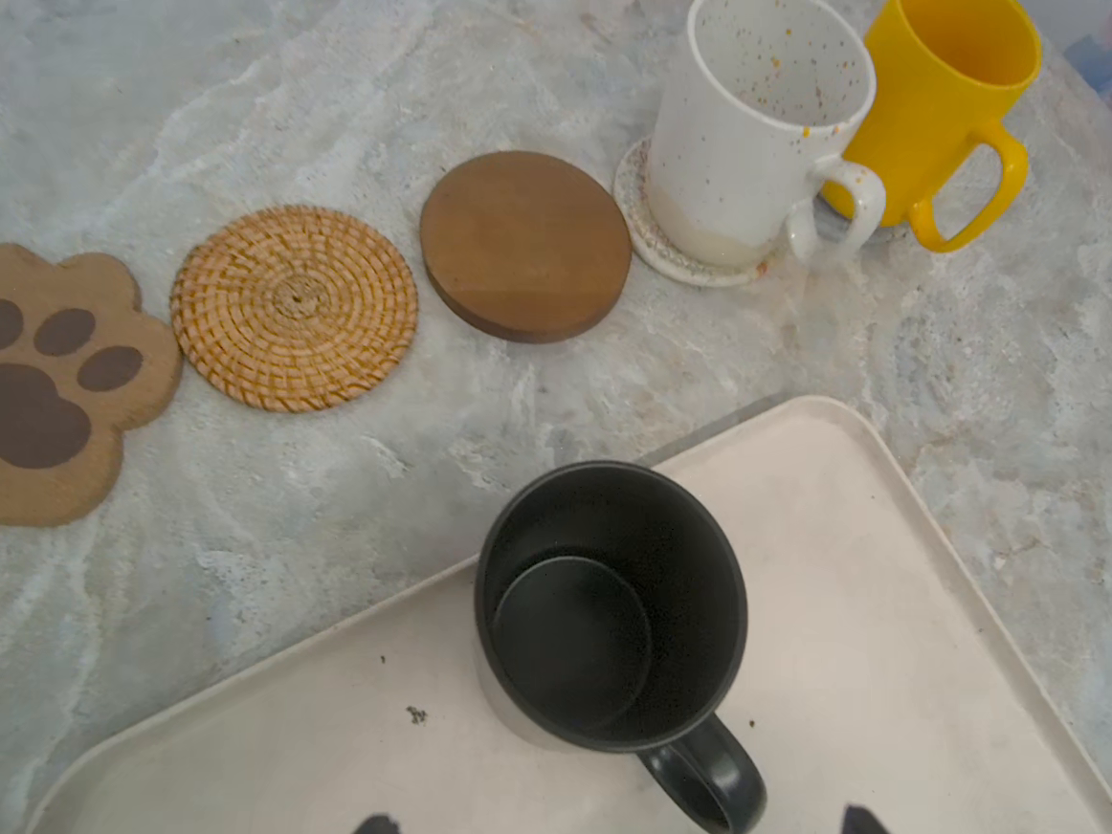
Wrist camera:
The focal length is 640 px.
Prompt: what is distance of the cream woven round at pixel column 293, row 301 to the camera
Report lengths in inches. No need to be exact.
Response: Around 12 inches.

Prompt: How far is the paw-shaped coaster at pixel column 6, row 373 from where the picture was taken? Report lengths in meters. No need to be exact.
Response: The camera is 0.27 meters from the paw-shaped coaster at pixel column 6, row 373.

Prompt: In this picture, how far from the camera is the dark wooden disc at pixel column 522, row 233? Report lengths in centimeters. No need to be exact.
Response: 34 centimeters, roughly.

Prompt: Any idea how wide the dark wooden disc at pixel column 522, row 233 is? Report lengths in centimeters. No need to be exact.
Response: Roughly 11 centimeters.

